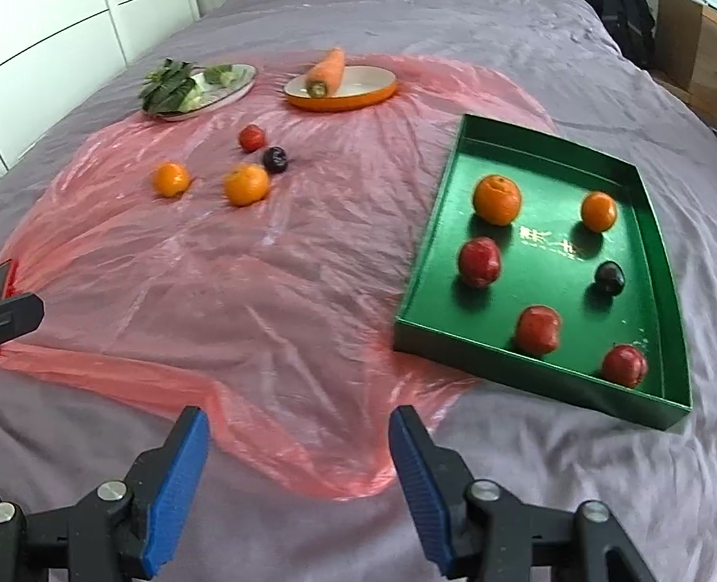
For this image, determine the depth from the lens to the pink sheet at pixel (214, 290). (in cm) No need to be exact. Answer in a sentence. The depth of the pink sheet at pixel (214, 290) is 29 cm.
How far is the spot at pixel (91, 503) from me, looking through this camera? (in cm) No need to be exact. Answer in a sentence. The estimated depth of the spot at pixel (91, 503) from the camera is 6 cm.
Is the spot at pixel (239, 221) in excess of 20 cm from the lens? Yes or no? Yes.
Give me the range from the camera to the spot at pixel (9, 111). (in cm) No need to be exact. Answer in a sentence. The camera is separated from the spot at pixel (9, 111) by 73 cm.
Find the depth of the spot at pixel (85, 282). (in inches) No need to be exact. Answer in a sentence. The spot at pixel (85, 282) has a depth from the camera of 12 in.
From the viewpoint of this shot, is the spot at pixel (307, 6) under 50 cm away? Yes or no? No.
